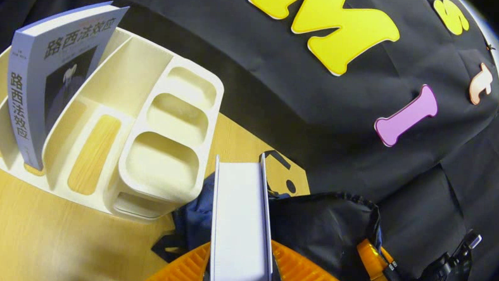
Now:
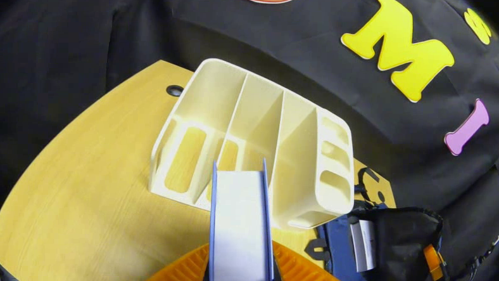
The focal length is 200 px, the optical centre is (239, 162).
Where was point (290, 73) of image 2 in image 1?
[178, 33]
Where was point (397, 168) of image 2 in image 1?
[316, 155]
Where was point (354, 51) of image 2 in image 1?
[263, 10]
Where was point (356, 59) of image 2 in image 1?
[264, 19]
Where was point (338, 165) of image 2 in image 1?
[189, 130]
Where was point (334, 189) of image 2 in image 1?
[173, 163]
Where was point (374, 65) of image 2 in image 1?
[286, 27]
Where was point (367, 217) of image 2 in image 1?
hidden
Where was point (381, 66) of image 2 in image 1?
[295, 29]
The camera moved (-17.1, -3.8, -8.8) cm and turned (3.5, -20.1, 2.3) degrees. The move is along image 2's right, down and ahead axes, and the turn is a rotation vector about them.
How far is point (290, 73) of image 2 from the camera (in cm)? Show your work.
In image 1: (178, 33)
Lens distortion: too large to triangulate
Depth ≈ 52.5 cm
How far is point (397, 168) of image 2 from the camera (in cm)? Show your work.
In image 1: (316, 155)
Lens distortion: too large to triangulate
Depth ≈ 66.7 cm
